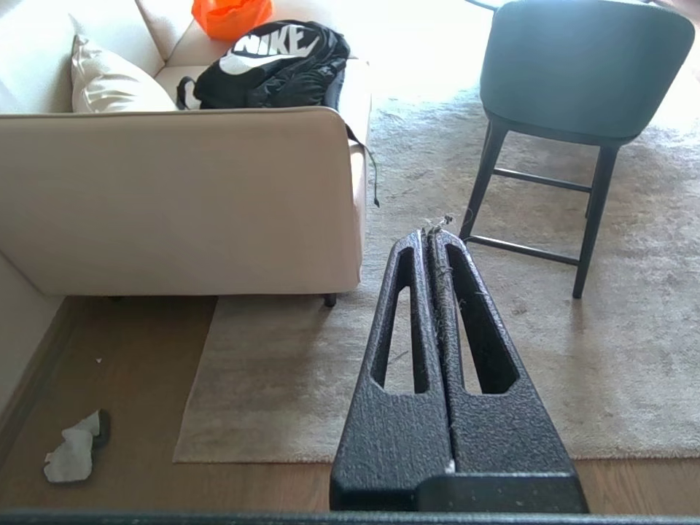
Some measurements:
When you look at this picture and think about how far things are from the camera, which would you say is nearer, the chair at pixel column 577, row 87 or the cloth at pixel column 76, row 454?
The chair is nearer.
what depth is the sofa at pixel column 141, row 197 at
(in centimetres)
Estimated at 102.2 cm.
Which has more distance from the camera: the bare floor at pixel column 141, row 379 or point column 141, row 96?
It's the bare floor at pixel column 141, row 379.
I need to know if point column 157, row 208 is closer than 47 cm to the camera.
no
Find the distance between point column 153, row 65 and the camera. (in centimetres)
146.9 cm, roughly.
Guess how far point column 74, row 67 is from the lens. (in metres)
1.153 m or so.
